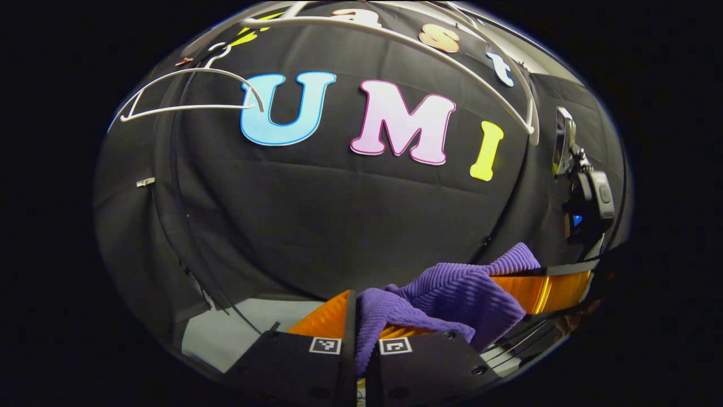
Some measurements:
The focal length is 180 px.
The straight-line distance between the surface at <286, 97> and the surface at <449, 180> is sixty-five centimetres.
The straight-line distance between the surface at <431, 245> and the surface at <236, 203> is eighty-one centimetres.
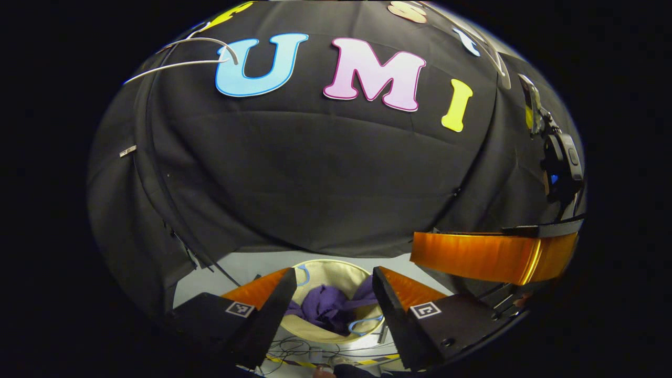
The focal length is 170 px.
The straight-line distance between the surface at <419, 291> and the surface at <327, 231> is seventy-five centimetres.
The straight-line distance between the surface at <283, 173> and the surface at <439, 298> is sixty centimetres.
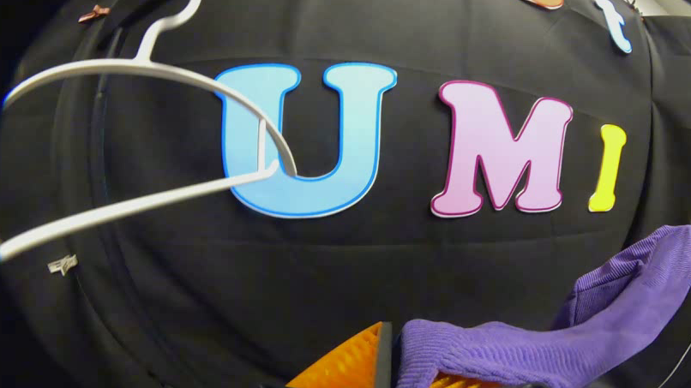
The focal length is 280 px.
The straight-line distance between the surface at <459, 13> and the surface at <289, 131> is forty-four centimetres.
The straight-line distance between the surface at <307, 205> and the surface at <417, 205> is twenty centimetres.
